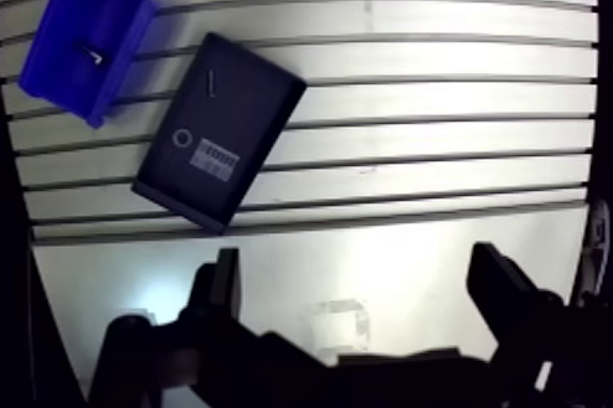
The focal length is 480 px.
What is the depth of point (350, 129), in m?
0.56
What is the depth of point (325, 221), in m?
0.60
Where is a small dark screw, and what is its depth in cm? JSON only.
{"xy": [211, 86], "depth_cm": 53.3}
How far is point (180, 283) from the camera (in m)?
0.63
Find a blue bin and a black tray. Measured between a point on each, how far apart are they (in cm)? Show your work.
Blue bin: pixel (85, 41), depth ≈ 51.8 cm
Black tray: pixel (220, 132), depth ≈ 55.4 cm
Offset across the image ≈ 19.8 cm
Depth offset = 55.4 - 51.8 = 3.6 cm
Total distance = sqrt(offset across the image^2 + depth offset^2) = sqrt(19.8^2 + 3.6^2) = 20.1 cm
